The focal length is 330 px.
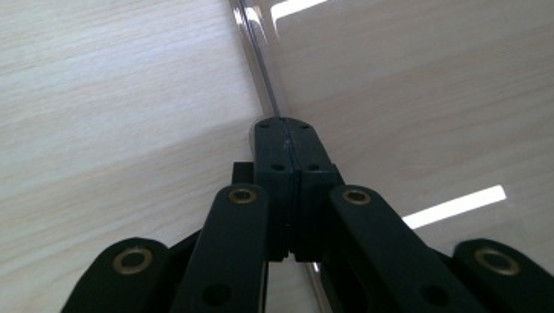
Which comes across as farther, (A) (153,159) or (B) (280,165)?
(A) (153,159)

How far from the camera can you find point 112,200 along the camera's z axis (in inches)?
4.44

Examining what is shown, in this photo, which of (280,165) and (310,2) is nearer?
(280,165)

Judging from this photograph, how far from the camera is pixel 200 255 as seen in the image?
0.188ft

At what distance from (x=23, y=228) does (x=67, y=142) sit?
3.2 cm

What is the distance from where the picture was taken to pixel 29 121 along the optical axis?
11.1cm

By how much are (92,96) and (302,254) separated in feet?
0.297

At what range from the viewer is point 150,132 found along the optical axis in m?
0.116

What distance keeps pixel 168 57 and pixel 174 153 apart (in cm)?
3.5

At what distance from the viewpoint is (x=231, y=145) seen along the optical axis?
0.391ft

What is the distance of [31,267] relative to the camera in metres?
0.108

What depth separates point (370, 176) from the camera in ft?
0.409

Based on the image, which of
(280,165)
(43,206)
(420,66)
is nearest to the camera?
(280,165)

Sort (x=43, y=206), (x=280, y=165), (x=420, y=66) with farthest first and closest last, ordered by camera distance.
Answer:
(x=420, y=66)
(x=43, y=206)
(x=280, y=165)

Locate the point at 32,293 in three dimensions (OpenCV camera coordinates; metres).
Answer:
(-0.082, 0.046, 0.108)

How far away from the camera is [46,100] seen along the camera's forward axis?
0.367 ft

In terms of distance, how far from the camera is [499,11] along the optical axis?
0.135 m

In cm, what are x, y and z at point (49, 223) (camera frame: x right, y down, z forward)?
(-7.8, 2.3, 11.0)

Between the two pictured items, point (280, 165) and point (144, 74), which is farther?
point (144, 74)

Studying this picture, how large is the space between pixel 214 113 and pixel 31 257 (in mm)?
79

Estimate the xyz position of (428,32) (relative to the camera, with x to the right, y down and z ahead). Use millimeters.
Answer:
(59, -48, 131)

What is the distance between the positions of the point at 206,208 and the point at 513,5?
0.475 feet
